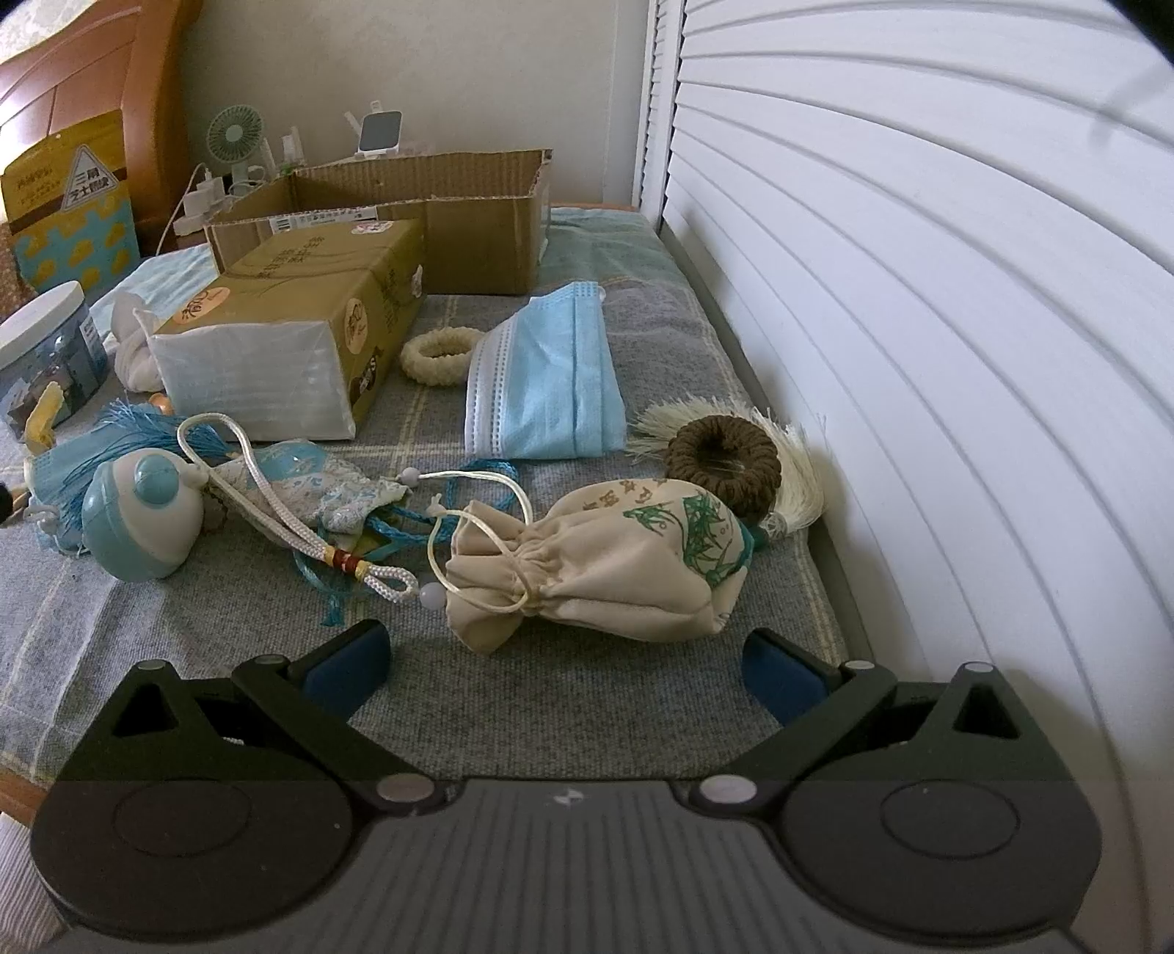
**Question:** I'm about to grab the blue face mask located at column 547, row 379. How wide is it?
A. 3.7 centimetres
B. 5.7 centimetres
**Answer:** B. 5.7 centimetres

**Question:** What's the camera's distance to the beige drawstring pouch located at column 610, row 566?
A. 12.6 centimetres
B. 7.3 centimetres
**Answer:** A. 12.6 centimetres

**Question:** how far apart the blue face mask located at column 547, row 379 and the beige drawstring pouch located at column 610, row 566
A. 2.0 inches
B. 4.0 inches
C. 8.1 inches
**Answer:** B. 4.0 inches

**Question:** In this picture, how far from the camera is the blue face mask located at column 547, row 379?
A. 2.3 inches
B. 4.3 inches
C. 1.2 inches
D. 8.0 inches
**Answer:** D. 8.0 inches

